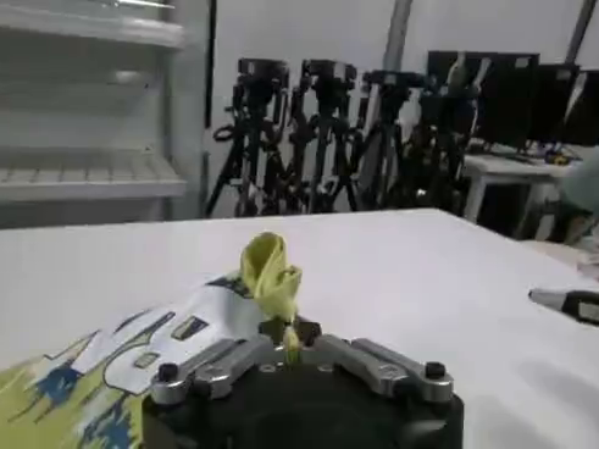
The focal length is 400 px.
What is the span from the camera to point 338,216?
734 millimetres

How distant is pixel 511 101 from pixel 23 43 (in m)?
1.791

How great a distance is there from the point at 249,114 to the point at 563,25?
2.147m

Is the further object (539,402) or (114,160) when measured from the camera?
(114,160)

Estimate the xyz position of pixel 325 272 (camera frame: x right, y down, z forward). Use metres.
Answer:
(0.031, 0.060, 0.509)

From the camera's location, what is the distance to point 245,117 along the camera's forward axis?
1254mm

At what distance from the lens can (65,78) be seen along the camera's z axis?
1.129 meters

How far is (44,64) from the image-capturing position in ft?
3.585

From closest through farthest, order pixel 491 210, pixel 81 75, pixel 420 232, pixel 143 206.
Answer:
1. pixel 420 232
2. pixel 81 75
3. pixel 143 206
4. pixel 491 210

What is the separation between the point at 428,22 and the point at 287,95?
1.207 meters

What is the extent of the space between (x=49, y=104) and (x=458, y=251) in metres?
1.168

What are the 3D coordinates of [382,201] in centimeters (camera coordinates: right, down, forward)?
(28.8, -7.9, 144.9)

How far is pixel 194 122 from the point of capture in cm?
99.7

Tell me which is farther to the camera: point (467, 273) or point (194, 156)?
point (194, 156)

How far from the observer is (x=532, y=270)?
61.1 centimetres

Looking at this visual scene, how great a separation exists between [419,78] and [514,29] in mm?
1227

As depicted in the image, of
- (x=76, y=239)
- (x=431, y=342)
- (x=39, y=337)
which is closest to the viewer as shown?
(x=39, y=337)

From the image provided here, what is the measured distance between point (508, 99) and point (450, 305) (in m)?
1.593

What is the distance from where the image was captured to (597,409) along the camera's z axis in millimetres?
342

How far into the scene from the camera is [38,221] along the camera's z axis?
3.885 feet

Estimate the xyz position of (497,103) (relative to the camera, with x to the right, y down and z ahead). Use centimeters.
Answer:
(84.4, -52.1, 180.7)

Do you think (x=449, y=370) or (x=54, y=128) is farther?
(x=54, y=128)

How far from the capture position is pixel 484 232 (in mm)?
760
